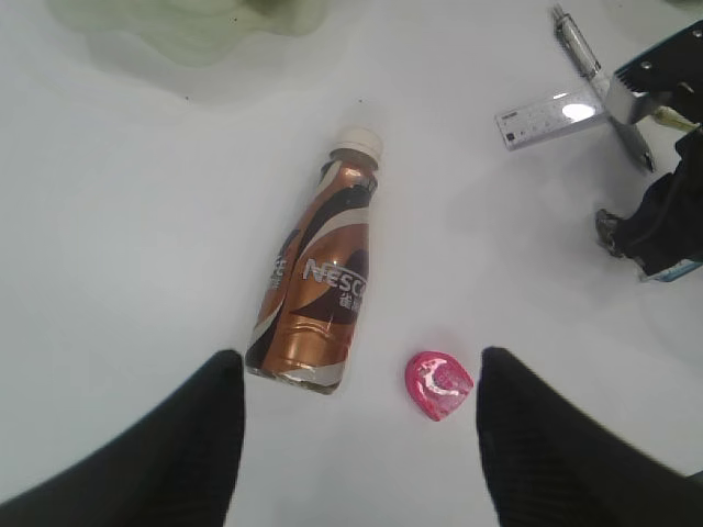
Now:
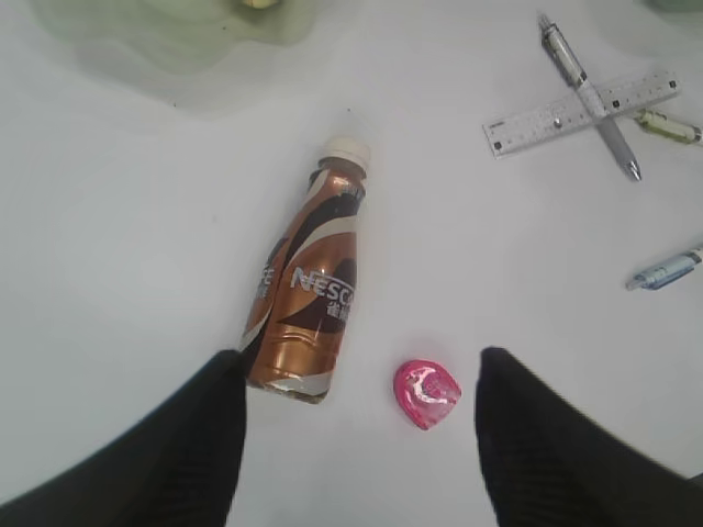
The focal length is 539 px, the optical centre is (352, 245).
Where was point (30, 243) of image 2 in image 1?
[44, 234]
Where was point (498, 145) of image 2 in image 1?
[510, 136]
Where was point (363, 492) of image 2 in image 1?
[374, 482]
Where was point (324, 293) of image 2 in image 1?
[337, 284]
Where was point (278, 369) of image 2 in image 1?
[290, 360]
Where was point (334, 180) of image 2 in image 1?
[346, 172]
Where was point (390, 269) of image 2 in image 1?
[401, 261]
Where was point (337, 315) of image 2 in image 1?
[350, 306]
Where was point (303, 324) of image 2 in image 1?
[316, 315]
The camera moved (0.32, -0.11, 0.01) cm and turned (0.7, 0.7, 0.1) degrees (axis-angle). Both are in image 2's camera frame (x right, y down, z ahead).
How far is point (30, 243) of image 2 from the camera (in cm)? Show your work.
In image 1: (44, 234)
Lens distortion: small
Corrected for the turn = (44, 234) rotated by (-0.7, -0.7, -0.1) degrees = (35, 241)
Parallax in x = 35 − 30 = 5 px, too small to triangulate
Estimated depth ≈ 33.3 cm
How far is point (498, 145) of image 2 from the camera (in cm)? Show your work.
In image 1: (510, 136)
Lens distortion: small
Corrected for the turn = (510, 136) rotated by (-0.7, -0.7, -0.1) degrees = (502, 143)
Parallax in x = 502 − 498 = 4 px, too small to triangulate
Estimated depth ≈ 40.3 cm
